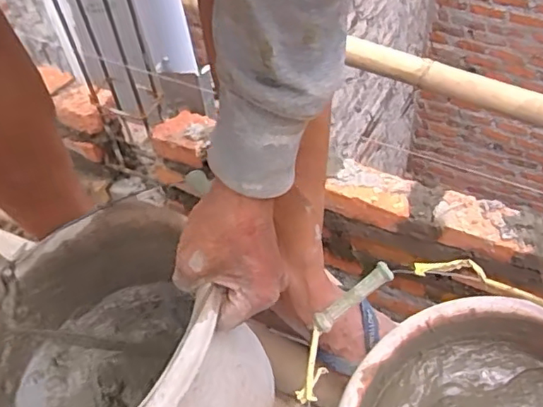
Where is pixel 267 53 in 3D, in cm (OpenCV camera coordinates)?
(0.1, -9.0, 35.6)

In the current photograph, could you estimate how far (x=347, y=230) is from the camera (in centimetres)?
88.4

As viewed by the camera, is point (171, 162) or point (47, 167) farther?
point (171, 162)

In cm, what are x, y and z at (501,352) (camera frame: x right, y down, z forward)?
(20.9, 13.4, 46.9)

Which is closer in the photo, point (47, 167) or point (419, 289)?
point (47, 167)

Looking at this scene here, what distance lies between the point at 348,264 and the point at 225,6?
67.1 cm

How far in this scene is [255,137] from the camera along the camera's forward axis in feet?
1.277

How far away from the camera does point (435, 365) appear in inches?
18.72

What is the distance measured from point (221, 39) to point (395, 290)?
0.662 m

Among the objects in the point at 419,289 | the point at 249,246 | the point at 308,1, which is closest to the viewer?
the point at 308,1

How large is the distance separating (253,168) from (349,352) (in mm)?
299

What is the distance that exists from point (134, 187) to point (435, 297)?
617 millimetres

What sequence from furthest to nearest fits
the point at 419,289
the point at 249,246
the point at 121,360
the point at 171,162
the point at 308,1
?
1. the point at 171,162
2. the point at 419,289
3. the point at 121,360
4. the point at 249,246
5. the point at 308,1

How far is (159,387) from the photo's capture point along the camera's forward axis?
1.322 feet

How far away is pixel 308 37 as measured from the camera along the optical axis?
0.357m

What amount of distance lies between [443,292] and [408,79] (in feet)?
1.838

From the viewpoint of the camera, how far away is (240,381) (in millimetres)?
501

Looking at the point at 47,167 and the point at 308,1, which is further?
the point at 47,167

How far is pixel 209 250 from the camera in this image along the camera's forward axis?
0.418 meters

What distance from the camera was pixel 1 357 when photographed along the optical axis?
22.86 inches

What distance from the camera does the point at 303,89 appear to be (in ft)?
1.209

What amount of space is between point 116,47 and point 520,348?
2.576 ft

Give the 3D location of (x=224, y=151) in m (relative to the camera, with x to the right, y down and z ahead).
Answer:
(-0.030, -0.036, 0.414)
